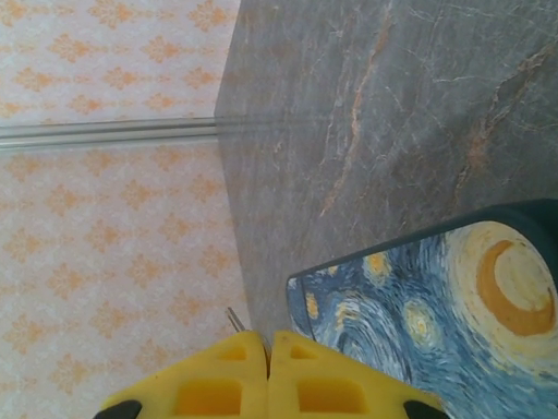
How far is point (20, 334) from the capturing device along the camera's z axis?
2.147ft

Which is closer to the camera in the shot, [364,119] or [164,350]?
[364,119]

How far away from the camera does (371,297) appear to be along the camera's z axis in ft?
0.490

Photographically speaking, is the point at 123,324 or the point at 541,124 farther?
the point at 123,324

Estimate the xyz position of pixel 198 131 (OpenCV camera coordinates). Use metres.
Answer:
(-0.154, -0.150, 0.814)

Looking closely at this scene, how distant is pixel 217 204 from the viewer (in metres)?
0.805

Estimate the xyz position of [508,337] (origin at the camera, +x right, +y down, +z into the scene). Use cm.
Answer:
(5.0, 2.8, 9.5)

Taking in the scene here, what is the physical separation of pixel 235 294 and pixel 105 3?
0.495m

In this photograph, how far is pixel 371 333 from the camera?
0.153m

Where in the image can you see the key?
(234, 319)

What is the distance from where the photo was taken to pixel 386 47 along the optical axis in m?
0.251

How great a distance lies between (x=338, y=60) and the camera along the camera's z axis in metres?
0.308

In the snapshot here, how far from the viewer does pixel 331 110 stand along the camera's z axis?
32.7cm

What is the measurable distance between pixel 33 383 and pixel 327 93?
0.621 m

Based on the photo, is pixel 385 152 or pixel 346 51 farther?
pixel 346 51

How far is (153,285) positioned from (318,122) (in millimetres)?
495

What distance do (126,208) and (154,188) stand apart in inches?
2.43

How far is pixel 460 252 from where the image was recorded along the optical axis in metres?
0.105
